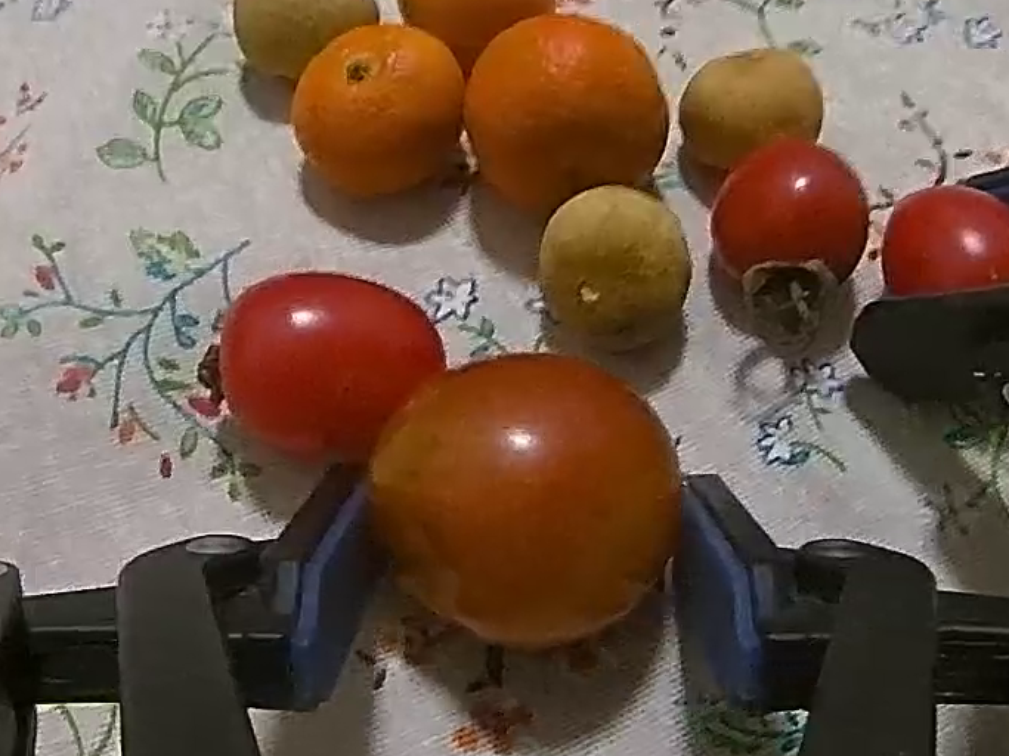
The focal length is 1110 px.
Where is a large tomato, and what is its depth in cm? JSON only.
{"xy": [526, 502], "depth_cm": 13.2}
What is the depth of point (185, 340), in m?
0.18
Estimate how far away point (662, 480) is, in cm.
14.1
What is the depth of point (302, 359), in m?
0.16
